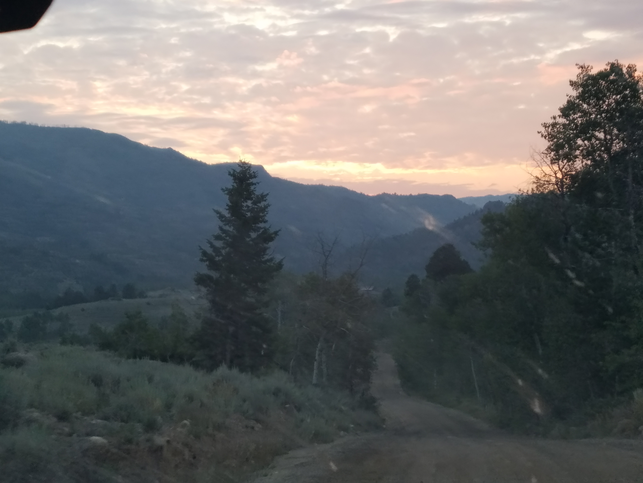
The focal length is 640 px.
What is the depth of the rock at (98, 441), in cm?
1028.9
